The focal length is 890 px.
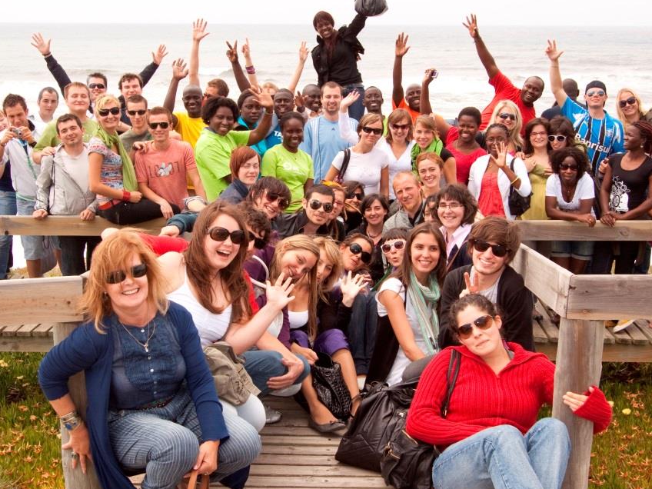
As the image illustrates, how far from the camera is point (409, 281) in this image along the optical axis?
219 inches

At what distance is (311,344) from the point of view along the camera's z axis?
18.3 feet

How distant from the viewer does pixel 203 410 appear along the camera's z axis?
13.4 feet

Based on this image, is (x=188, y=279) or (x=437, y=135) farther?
(x=437, y=135)

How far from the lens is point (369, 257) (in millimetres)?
6191

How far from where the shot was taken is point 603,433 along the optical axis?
6345 mm

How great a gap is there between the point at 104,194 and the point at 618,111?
198 inches

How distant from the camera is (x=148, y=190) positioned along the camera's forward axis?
7.07 m

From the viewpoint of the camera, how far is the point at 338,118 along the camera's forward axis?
8345 mm

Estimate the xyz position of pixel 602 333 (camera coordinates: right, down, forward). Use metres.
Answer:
(1.24, 0.40, 3.99)

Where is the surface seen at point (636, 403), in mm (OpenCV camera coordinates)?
(2417, 1237, 6930)

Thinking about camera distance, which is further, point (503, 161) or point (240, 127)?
point (240, 127)

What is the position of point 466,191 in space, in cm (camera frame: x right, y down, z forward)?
(95, -36, 602)

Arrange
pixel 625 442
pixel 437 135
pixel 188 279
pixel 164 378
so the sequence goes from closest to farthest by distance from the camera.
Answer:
pixel 164 378
pixel 188 279
pixel 625 442
pixel 437 135

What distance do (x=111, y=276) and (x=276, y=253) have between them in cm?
170

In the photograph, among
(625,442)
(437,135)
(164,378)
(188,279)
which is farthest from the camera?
(437,135)

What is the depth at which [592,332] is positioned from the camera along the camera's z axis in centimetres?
399

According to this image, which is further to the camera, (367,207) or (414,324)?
(367,207)

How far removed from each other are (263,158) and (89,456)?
160 inches

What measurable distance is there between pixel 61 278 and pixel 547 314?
4.49m

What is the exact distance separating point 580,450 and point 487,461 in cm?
50

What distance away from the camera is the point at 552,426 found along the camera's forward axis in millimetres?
4012

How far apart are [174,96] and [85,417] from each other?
565 centimetres
